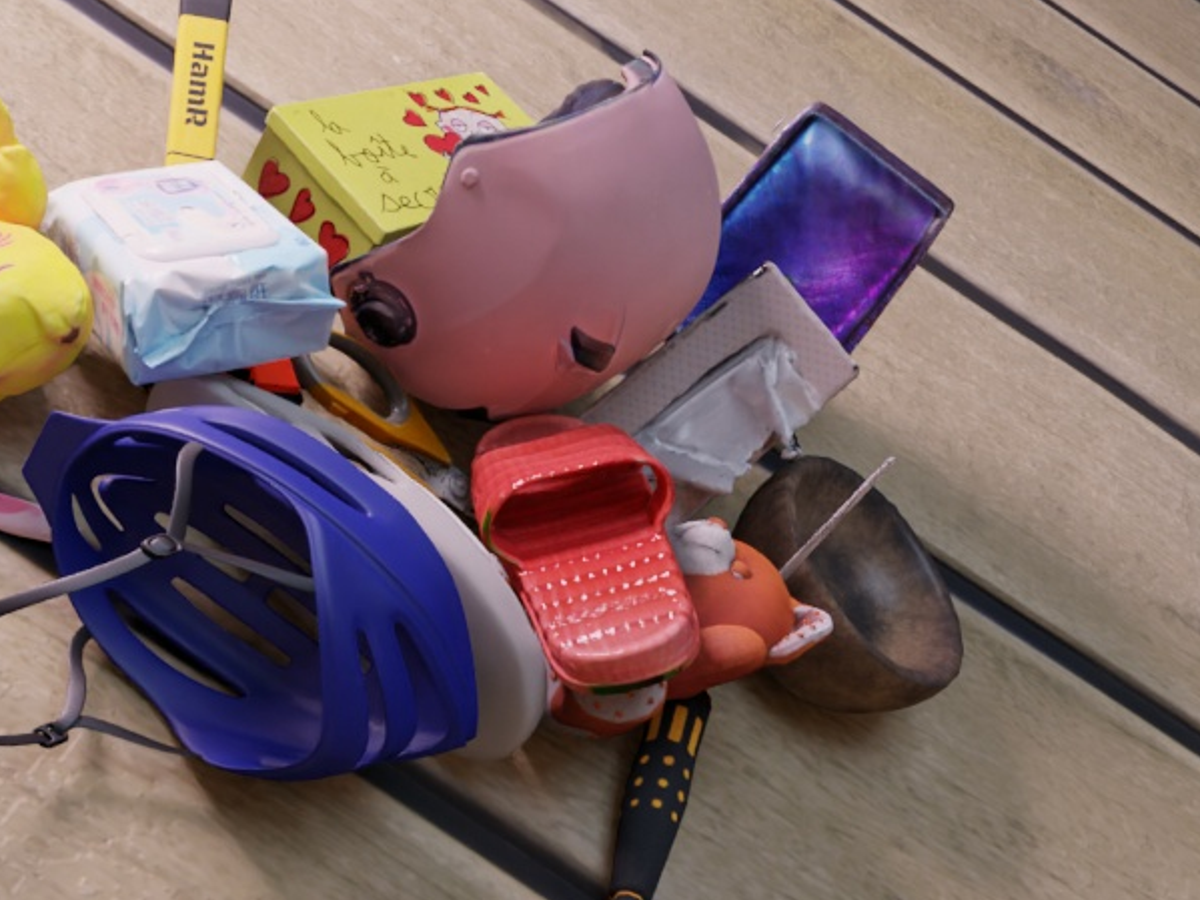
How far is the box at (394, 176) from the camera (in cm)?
123.0
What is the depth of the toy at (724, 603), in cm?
98.6
